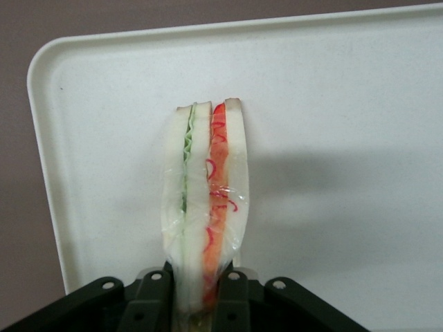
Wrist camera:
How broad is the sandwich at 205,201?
~1.8 inches
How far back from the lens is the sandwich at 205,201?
~5.6 inches
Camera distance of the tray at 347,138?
~7.8 inches
